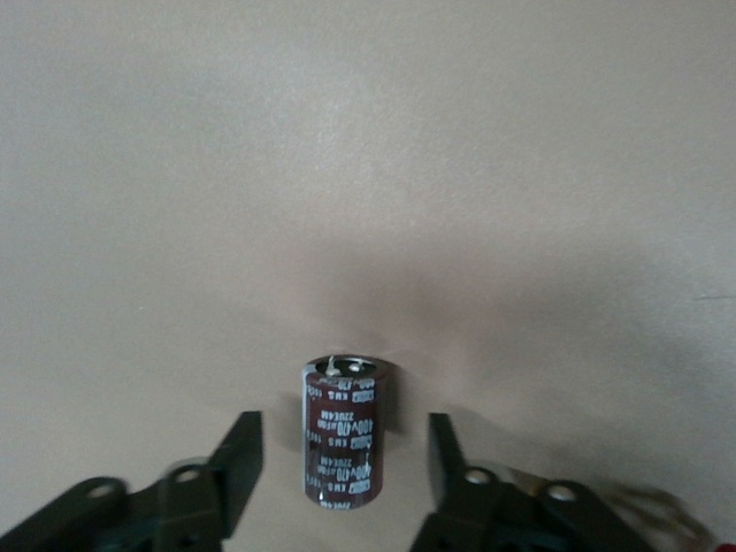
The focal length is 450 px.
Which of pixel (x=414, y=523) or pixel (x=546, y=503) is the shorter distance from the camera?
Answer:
pixel (x=546, y=503)
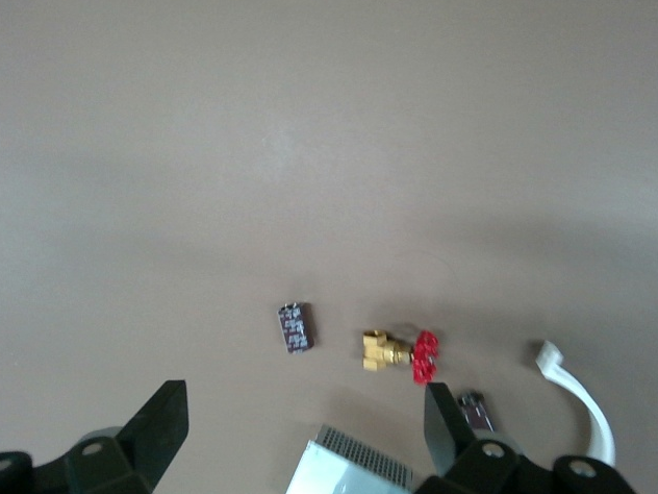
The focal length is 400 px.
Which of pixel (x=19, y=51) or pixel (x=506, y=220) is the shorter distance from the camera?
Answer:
pixel (x=506, y=220)
